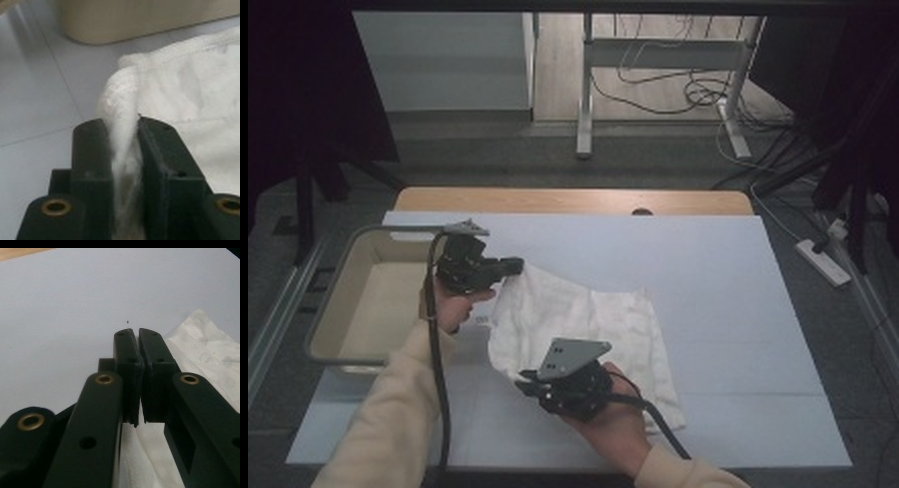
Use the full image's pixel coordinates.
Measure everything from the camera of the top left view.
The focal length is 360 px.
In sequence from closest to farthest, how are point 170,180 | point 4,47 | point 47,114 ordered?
1. point 170,180
2. point 47,114
3. point 4,47

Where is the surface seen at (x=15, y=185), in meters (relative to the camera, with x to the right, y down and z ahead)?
(-0.058, 0.037, 0.197)

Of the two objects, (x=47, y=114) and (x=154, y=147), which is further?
(x=47, y=114)

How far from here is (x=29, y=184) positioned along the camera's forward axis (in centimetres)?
19.8

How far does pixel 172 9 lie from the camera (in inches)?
10.55

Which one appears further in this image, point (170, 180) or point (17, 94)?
point (17, 94)

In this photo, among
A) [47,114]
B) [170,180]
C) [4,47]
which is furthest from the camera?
[4,47]

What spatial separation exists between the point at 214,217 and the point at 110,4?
19.9 centimetres

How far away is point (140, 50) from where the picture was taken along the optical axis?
275mm

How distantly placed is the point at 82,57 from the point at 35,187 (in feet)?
0.35

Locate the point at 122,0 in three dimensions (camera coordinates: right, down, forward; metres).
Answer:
(0.001, -0.078, 0.241)

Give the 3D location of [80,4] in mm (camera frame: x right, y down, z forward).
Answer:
(-27, -77, 242)

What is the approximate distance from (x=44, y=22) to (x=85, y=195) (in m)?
0.23

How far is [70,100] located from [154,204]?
164 mm

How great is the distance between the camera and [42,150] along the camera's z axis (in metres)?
0.21

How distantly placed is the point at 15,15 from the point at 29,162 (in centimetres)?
13.7

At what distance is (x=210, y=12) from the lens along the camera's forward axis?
0.29 m

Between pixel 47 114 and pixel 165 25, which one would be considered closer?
pixel 47 114

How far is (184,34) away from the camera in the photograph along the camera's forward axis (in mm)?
290

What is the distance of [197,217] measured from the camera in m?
0.07

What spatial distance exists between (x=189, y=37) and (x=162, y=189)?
0.23 m

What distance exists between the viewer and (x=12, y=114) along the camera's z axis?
0.23m

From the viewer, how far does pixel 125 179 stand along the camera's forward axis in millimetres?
92
